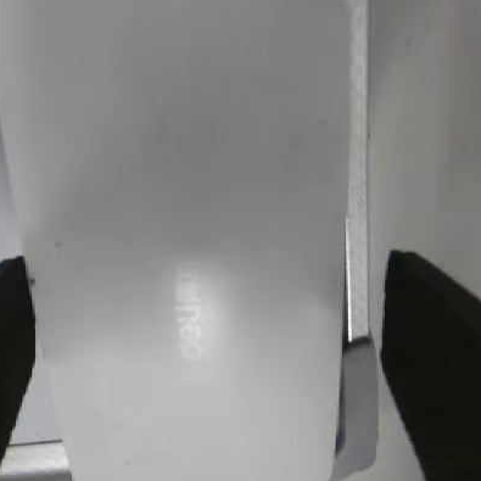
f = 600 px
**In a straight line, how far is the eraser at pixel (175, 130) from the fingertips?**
3.7 centimeters

